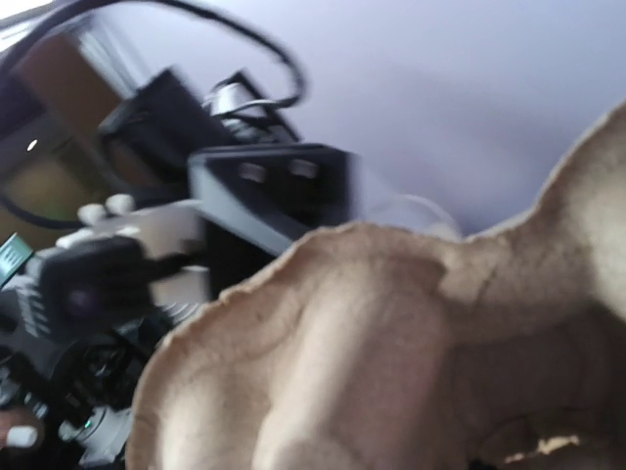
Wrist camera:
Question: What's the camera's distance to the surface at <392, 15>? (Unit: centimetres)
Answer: 71.9cm.

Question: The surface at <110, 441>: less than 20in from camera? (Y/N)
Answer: N.

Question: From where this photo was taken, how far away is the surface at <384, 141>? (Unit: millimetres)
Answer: 844mm.

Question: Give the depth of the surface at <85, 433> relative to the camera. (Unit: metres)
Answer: 1.027m.

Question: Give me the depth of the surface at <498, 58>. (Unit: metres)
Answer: 0.715m.

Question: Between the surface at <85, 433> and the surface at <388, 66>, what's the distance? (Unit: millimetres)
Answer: 989mm.

